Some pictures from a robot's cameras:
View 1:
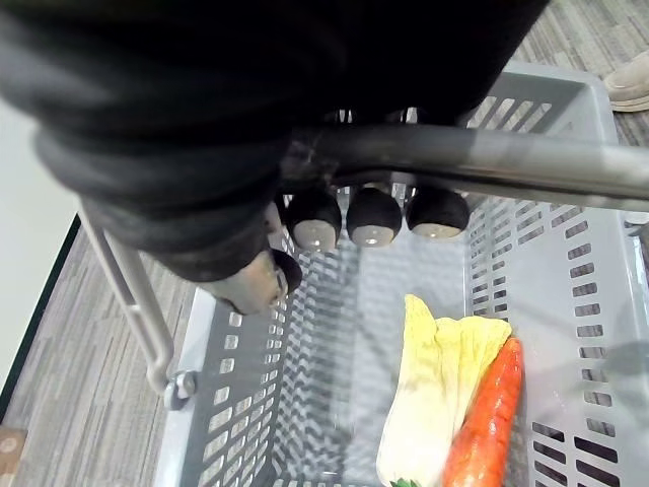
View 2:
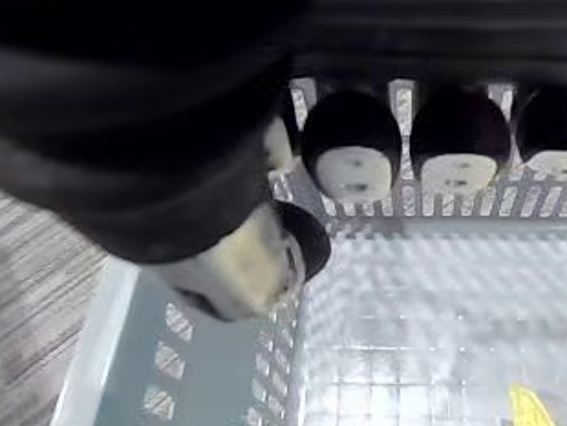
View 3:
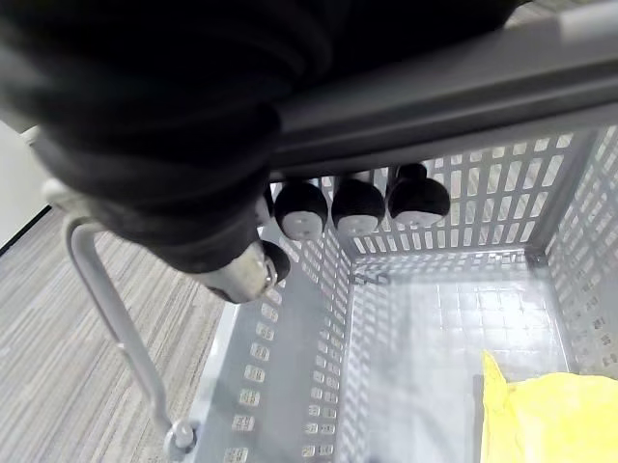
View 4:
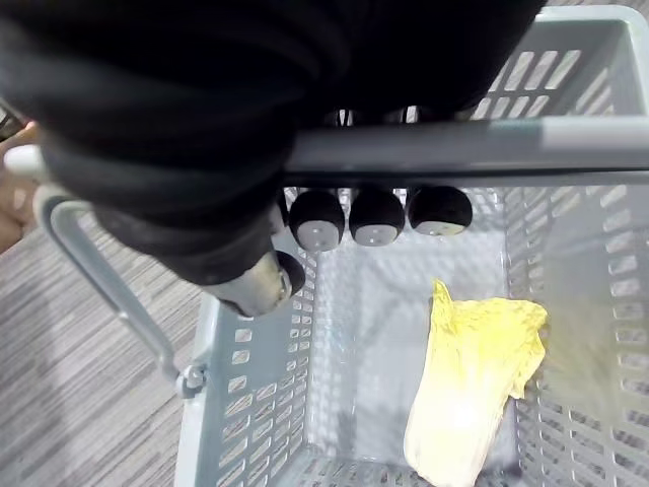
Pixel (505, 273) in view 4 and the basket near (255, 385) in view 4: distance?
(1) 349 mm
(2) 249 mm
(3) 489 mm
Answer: (2)
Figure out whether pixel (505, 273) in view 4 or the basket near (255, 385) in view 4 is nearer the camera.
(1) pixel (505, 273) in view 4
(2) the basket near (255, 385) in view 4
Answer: (2)
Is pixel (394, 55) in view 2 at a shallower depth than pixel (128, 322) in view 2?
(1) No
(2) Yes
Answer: (2)
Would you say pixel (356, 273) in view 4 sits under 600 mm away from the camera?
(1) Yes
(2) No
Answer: (1)
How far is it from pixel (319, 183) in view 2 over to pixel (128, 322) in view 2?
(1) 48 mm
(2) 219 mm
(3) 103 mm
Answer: (3)
